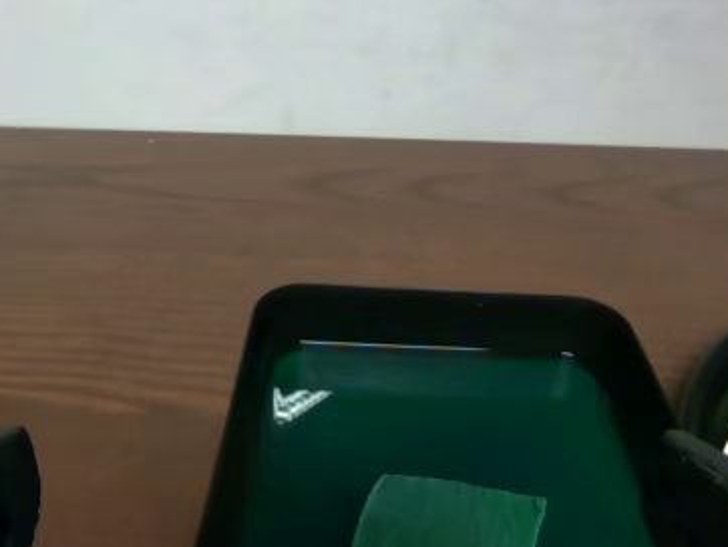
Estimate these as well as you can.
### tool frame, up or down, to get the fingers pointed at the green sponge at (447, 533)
Down.

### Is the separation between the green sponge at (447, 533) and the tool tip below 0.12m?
No.

